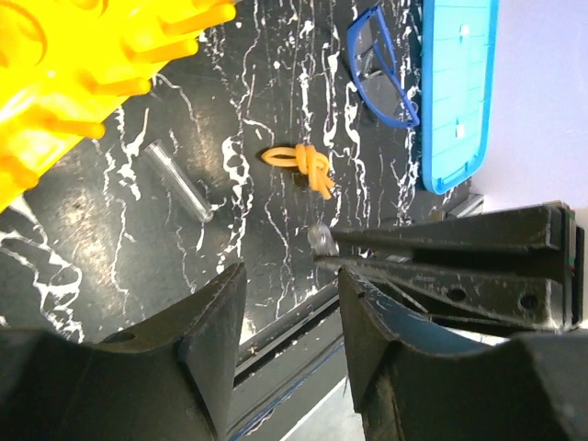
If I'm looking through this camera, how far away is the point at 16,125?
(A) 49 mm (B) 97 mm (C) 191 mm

C

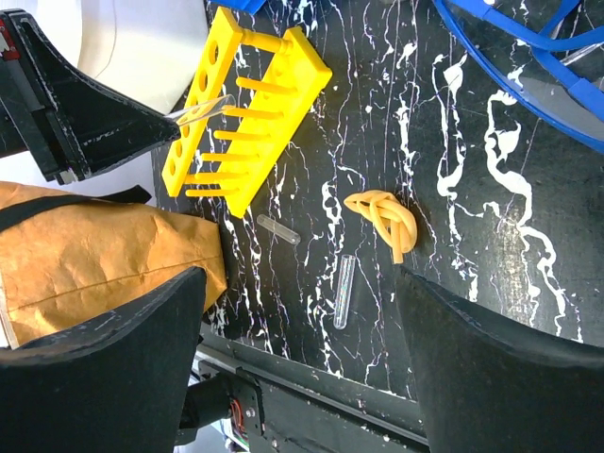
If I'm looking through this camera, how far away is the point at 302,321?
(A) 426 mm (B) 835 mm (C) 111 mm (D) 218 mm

A

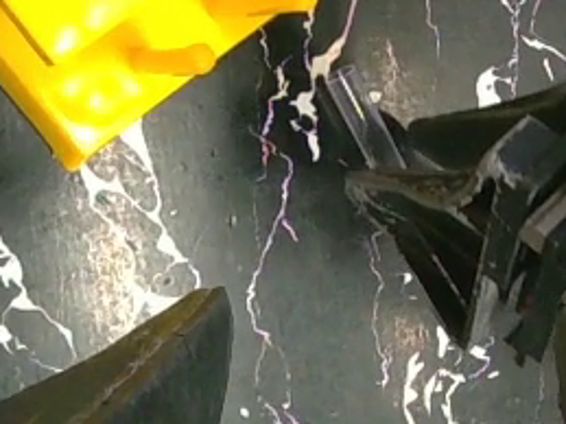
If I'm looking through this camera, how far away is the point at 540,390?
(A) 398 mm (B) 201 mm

A

